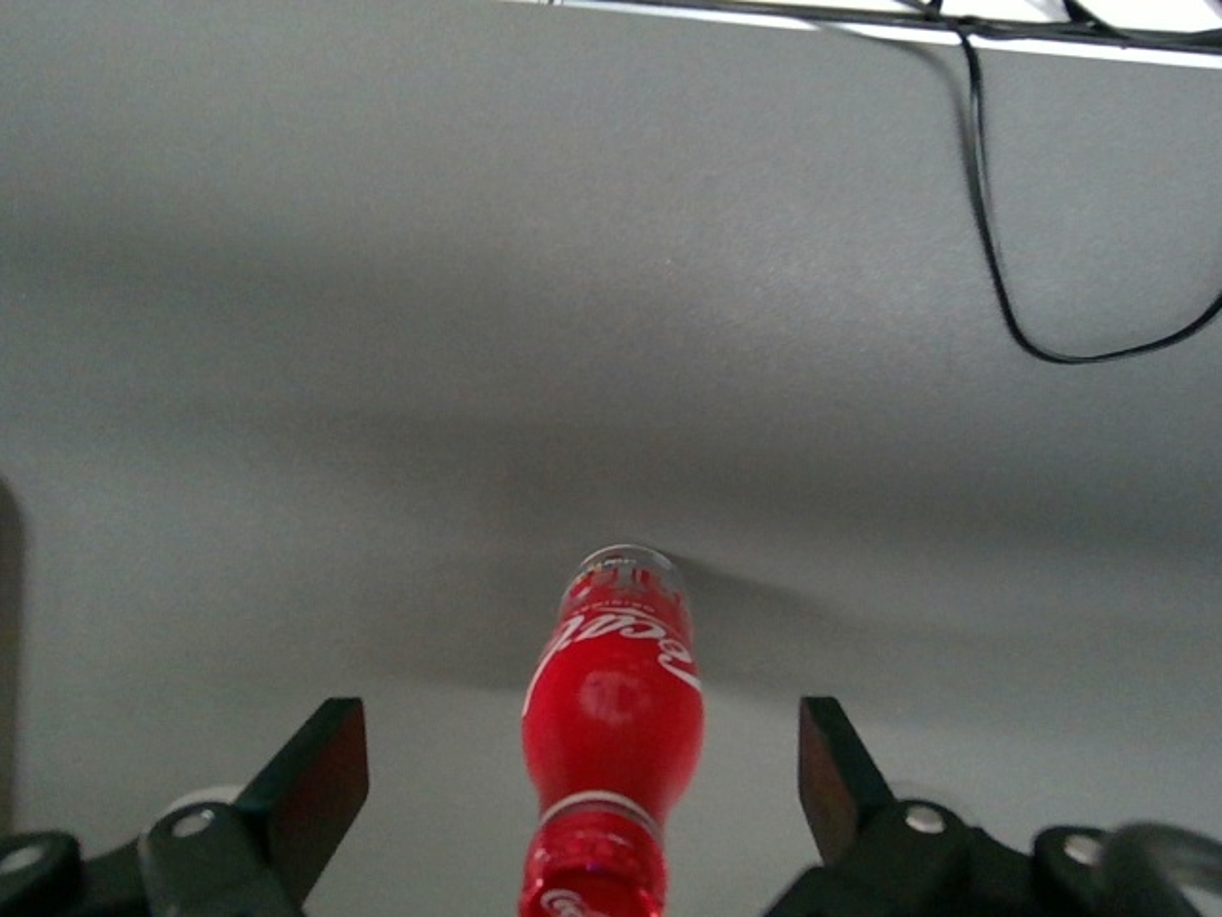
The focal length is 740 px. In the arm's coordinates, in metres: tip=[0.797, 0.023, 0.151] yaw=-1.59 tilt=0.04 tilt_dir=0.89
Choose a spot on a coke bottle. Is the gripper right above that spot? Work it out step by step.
Coke bottle: pixel (615, 698)
Going straight down, the gripper lands at: (590, 637)
Gap right in the image ≈ 0.007 m
Gap up in the image ≈ -0.008 m
Image right, in the arm's axes = (cos(yaw), sin(yaw)) = (cos(-1.59), sin(-1.59)) = (-0.019, -1.000)
Image up, in the arm's axes = (-sin(yaw), cos(yaw)) = (1.000, -0.019)
Move = gap right × image right + gap up × image up = 0.007 × (-0.019, -1.000) + (-0.008) × (1.000, -0.019) = (-0.008, -0.007) m
Goal = tip + move = (0.797, 0.023) + (-0.008, -0.007) = (0.789, 0.016) m
Distance to move = √((-0.008)² + (-0.007)²) = 0.011 m
Lined up (within 0.02 m)? 0.011 < 0.02, so yes
